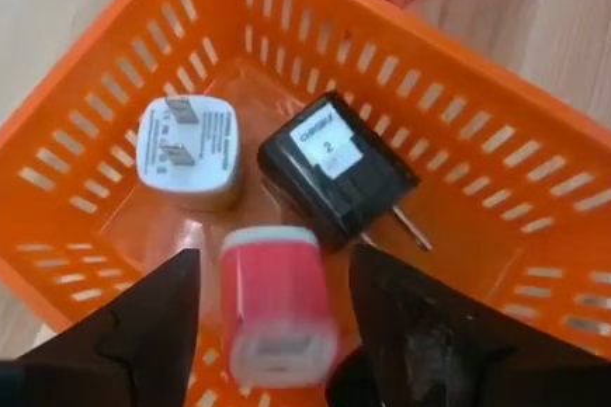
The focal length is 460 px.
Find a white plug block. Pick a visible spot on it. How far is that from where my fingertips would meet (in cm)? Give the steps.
Where the fingertips would meet: pixel (281, 264), depth ≈ 11.0 cm
White plug block: pixel (187, 146), depth ≈ 13.8 cm
Forward = object depth − fingertip depth = 13.8 − 11.0 = 2.8 cm
Right of the fingertips ≈ -2.6 cm
Down from the fingertips ≈ -3.1 cm
Total distance = √(forward² + right² + down²) = √(2.8² + (-2.6)² + (-3.1)²) = 4.9 cm
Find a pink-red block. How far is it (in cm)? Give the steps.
Pixel: (271, 301)
Edge pixels: (270, 226), (284, 387)
Apparent size = √((284 − 270)² + (387 − 226)²) = 162 px
Real size ≈ 4.1 cm
Depth = focal length × real size / apparent size = 460 × 4.1 / 162 = 11.6 cm
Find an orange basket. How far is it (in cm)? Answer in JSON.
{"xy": [68, 139], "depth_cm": 13.5}
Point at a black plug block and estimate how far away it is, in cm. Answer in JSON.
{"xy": [334, 174], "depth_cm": 13.4}
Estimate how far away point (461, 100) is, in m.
0.124
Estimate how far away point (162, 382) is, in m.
0.070
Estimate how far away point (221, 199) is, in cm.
15.1
